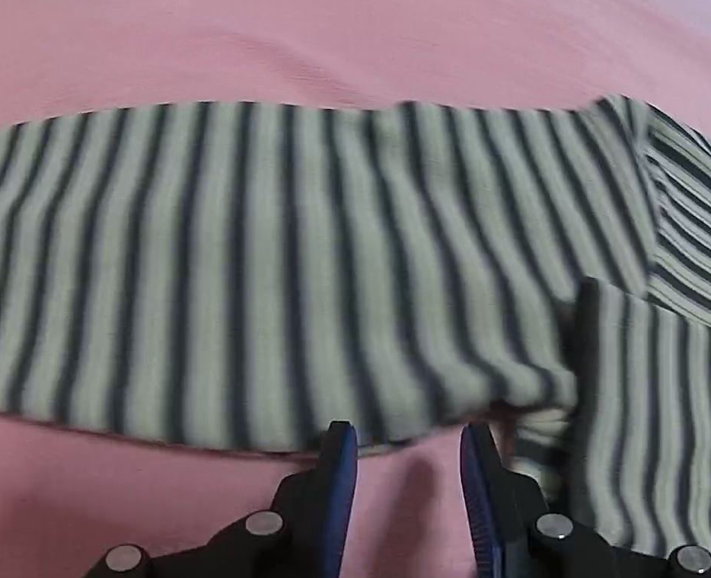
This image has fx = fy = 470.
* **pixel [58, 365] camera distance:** 0.128 metres
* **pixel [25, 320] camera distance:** 0.132 metres
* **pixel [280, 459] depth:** 0.130 metres
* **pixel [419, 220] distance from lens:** 0.170 metres
